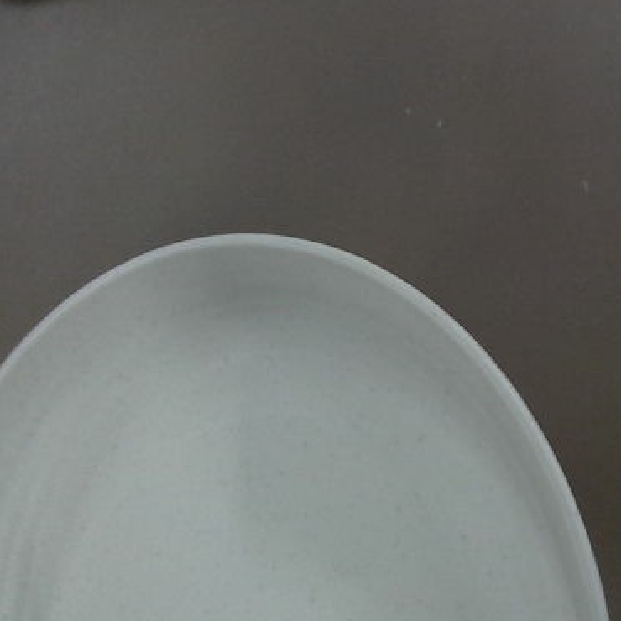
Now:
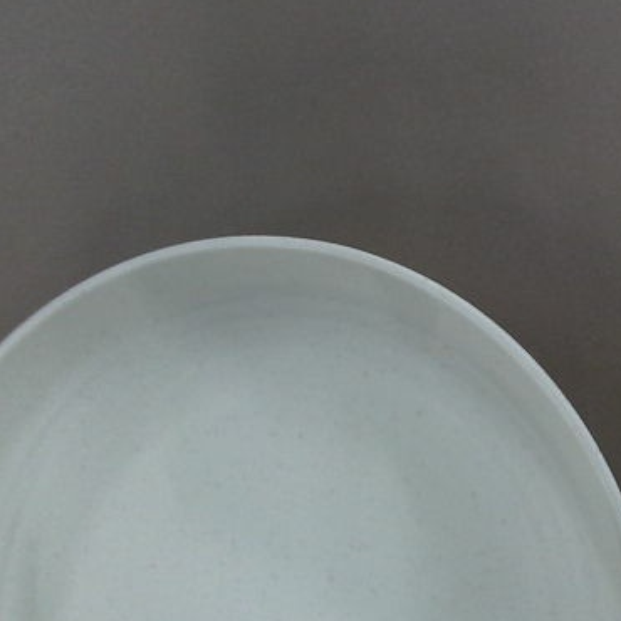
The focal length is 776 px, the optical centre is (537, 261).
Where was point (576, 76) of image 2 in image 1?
[494, 265]
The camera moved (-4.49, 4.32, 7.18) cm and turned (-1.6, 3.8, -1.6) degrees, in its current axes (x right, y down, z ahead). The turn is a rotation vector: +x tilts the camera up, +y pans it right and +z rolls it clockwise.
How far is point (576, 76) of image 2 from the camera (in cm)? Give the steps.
Match in image 1: (494, 265)
Lens distortion: small
Without the rotation = (494, 265) rotated by (1.6, -3.8, 1.6) degrees = (442, 241)
Shift in y = 241 - 76 = 165 px
Pixels from centre = 241 - 261 = -20 px
Depth = (focal length * move down - pixels from centre * move ahead) / shift = (776 * 4.32 - (-20) * 7.18) / 165 = (3352.32 - (-143.6)) / 165 = 3495.92 / 165 = 21.2 cm
